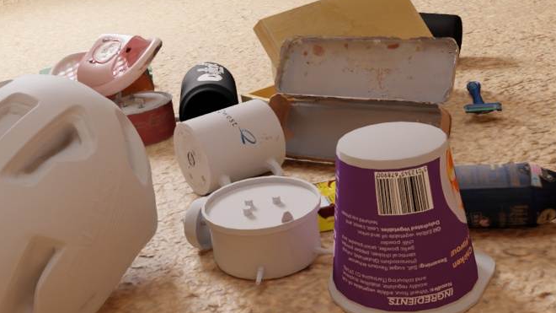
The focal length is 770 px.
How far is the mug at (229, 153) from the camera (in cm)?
85.3
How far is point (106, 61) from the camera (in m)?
1.098
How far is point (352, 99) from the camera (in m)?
0.844
